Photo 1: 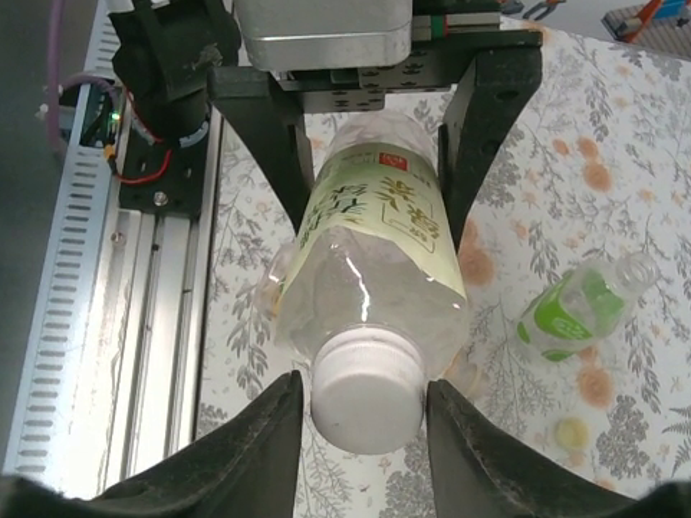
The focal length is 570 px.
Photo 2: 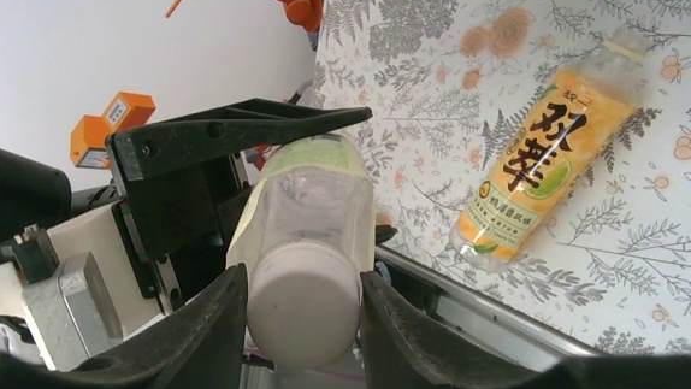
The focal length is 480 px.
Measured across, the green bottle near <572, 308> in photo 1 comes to 6.2 centimetres.
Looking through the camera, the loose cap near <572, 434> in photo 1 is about 54.1 centimetres away.
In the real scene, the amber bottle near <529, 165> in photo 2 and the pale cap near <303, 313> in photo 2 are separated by 29.9 centimetres, point to point.
